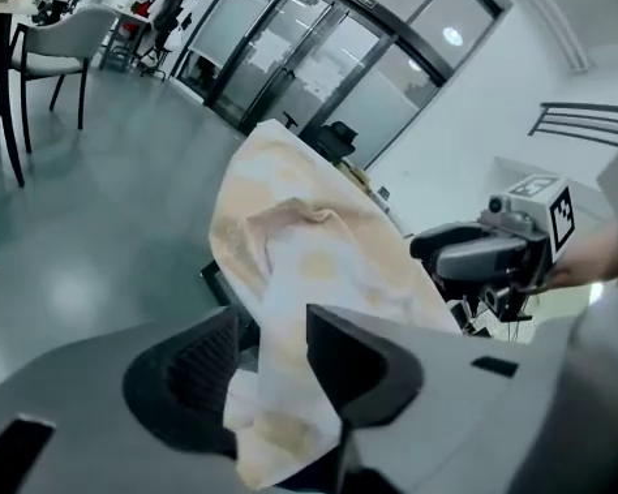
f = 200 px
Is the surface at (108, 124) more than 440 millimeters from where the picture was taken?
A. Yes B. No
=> A. Yes
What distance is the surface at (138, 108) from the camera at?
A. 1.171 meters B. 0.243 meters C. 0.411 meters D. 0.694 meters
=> A. 1.171 meters
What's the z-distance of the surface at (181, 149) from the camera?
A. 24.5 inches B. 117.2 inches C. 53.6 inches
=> C. 53.6 inches
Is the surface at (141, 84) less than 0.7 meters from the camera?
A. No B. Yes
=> A. No
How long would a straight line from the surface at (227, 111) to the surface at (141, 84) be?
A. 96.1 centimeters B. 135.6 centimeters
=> B. 135.6 centimeters
